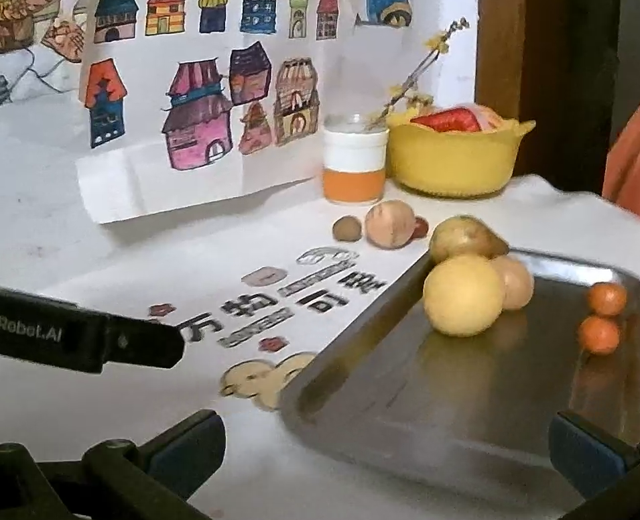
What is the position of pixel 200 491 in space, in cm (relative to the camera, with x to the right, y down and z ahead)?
(-6.1, 11.1, 22.2)

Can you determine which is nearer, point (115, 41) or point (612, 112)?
point (115, 41)

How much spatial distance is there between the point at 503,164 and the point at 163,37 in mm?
436

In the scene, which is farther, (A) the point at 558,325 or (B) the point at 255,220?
(B) the point at 255,220

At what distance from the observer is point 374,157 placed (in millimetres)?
606

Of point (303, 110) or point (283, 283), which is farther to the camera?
point (303, 110)

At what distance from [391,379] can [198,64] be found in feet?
1.187

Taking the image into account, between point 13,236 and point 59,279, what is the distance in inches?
2.51

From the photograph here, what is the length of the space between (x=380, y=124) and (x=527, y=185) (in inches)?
10.02

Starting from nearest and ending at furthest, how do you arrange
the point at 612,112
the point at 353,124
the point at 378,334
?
the point at 378,334 < the point at 353,124 < the point at 612,112

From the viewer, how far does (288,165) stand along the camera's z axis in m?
0.605

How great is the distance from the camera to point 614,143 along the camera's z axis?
80.1cm

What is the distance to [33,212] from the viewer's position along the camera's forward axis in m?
0.407

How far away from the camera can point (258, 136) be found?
1.806 feet

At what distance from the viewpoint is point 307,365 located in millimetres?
300

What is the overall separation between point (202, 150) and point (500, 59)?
0.484 m

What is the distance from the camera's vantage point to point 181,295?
0.415 m

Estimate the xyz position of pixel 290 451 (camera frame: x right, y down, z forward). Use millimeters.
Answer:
(-17, 98, 246)

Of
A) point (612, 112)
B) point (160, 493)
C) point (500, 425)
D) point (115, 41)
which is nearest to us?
point (160, 493)

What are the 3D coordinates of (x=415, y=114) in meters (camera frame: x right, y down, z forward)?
(0.121, -0.191, 0.629)

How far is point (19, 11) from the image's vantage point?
33.9 centimetres

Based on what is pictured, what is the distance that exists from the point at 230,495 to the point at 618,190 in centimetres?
89.1

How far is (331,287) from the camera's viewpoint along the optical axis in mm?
424
